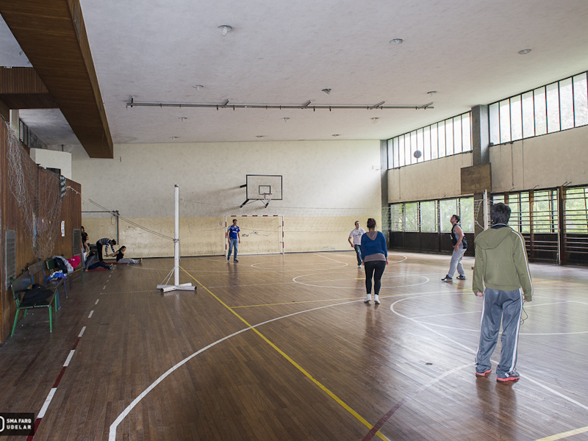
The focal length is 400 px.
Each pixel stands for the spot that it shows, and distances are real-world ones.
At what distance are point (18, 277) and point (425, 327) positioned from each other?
20.3 ft

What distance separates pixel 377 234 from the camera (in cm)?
705

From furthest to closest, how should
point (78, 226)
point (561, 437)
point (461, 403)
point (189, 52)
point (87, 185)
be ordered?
point (87, 185), point (78, 226), point (189, 52), point (461, 403), point (561, 437)

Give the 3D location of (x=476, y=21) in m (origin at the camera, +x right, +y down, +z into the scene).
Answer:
(3.64, -3.96, 7.95)

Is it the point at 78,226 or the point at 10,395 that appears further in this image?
the point at 78,226

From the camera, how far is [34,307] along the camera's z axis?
5.70 m

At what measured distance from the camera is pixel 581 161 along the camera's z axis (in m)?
12.0

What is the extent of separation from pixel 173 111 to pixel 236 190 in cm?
630

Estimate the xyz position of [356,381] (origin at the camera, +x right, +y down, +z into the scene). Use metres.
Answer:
(0.59, 1.50, 3.75)

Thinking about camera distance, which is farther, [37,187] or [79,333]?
[37,187]

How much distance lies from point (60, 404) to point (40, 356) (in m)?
1.67

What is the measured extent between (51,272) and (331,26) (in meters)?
7.93

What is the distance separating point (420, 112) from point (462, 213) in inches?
181

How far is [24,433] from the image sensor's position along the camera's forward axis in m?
2.92

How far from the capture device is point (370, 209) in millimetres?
20980

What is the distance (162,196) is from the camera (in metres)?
18.4

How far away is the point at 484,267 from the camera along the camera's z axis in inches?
150

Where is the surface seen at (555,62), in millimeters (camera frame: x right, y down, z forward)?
(7034, -4242, 10721)

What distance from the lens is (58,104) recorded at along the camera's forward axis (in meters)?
9.98

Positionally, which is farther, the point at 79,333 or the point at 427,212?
the point at 427,212

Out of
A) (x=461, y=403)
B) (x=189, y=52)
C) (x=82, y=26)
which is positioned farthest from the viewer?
(x=189, y=52)

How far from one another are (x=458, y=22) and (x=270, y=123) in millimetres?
8674

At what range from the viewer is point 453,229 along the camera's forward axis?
9.61 meters
